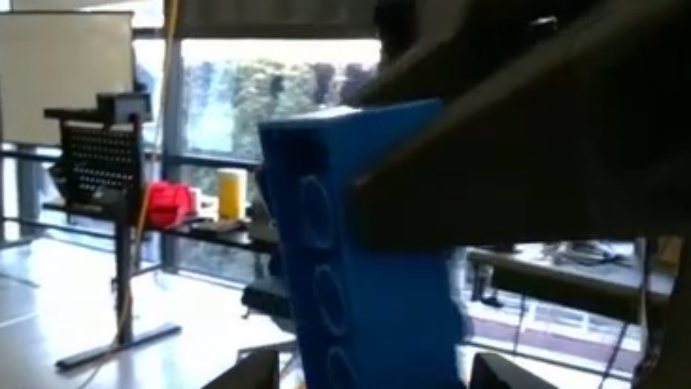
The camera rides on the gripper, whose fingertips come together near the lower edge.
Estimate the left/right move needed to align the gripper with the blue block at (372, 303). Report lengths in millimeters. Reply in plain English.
2 mm left, roughly.
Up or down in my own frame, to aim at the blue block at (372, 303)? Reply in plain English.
Up in the wrist-cam view.
